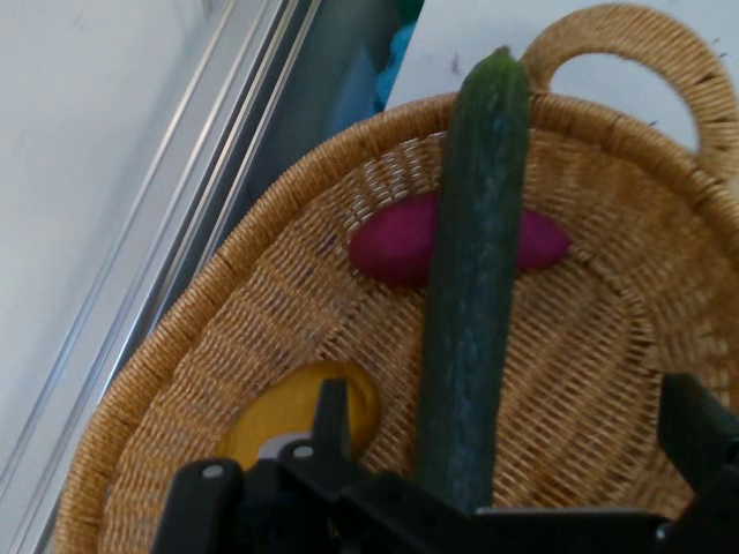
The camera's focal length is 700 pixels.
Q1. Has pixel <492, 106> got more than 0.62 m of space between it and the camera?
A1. no

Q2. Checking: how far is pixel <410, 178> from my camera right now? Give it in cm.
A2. 39.1 cm

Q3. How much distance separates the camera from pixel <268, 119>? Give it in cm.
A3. 58.9 cm

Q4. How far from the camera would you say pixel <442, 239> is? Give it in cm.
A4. 31.8 cm

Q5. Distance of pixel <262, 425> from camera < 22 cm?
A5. no

